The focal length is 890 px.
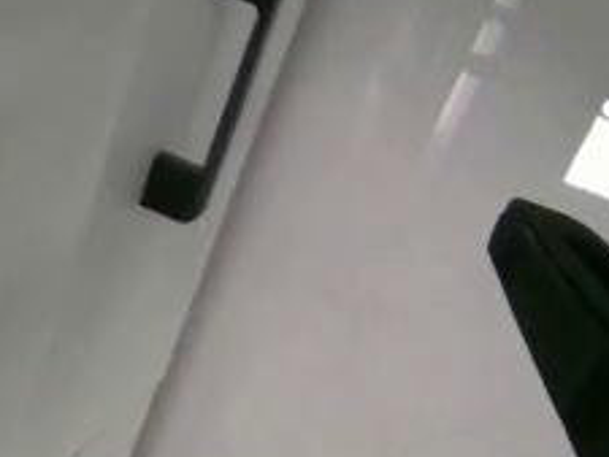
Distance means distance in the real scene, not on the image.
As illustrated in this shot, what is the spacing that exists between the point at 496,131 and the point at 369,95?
6.8cm

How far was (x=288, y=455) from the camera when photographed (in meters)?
0.571

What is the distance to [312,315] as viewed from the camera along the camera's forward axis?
546mm

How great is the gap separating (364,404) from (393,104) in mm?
179

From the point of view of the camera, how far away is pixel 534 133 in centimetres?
49.1

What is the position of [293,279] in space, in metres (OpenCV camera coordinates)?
(-0.008, 0.031, 0.543)

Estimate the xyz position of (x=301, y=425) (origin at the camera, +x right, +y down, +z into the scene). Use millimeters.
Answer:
(-3, 125, 563)

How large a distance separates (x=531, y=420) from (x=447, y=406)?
1.74 inches

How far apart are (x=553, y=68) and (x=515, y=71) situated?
1.7cm

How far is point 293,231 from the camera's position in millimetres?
536

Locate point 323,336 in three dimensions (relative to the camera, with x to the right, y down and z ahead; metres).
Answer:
(0.010, 0.066, 0.546)

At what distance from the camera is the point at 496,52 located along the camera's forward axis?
1.601 feet

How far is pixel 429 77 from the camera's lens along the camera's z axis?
0.499 m

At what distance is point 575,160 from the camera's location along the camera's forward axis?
489mm

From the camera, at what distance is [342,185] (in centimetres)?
52.4

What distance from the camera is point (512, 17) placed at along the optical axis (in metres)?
0.483
